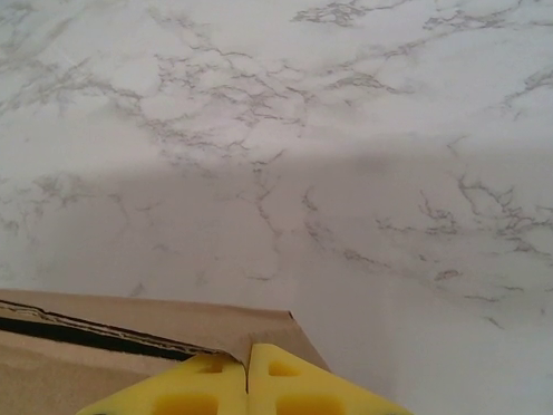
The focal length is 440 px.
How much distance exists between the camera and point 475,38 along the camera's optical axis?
0.318 m

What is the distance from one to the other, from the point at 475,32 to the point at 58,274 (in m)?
0.389

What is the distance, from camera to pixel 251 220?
1.072ft

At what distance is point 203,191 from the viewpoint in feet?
1.166

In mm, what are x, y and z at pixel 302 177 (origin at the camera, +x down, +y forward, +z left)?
(-22, 325, -19)

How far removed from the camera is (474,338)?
245 millimetres

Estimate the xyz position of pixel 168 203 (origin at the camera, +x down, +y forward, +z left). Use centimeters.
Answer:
(-0.3, 36.3, 9.0)

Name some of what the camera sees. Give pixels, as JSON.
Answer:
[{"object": "box", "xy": [12, 370]}]

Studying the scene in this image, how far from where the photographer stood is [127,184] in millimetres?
391

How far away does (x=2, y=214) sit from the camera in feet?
1.459

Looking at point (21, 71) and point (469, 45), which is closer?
point (469, 45)

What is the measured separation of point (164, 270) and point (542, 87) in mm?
289

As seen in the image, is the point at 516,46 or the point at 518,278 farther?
the point at 516,46

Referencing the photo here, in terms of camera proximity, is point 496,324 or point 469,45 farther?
point 469,45

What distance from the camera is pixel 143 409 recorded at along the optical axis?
0.065m

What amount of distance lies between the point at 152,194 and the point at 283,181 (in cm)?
12.2

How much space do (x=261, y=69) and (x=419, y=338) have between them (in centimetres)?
25.3

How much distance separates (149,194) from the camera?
0.376 meters
